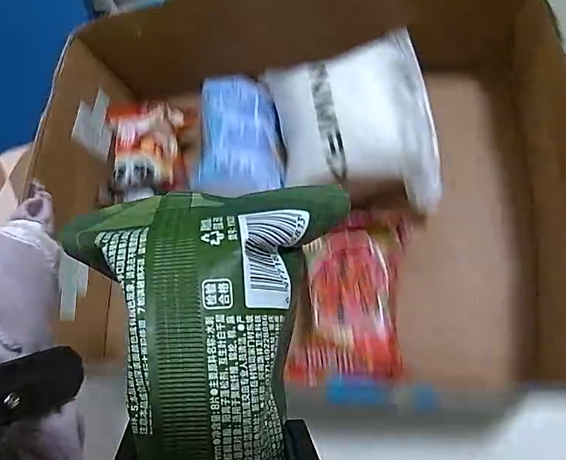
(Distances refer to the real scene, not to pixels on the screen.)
<question>What is the direct line distance between the spot at column 282, row 100 and the spot at column 99, row 353? Reply in plain English.</question>
<answer>Looks like 23.1 cm.</answer>
<question>Tell me how far it is between the spot at column 174, row 4 and the spot at column 503, row 272. Reply in plain English.</question>
<answer>It's about 28.5 cm.</answer>
<question>Find a green packet. Give the pixel, then the depth in cm.</question>
<answer>column 204, row 345, 9.6 cm</answer>
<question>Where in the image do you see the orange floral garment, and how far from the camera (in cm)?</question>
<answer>I can't find the orange floral garment in this picture.</answer>
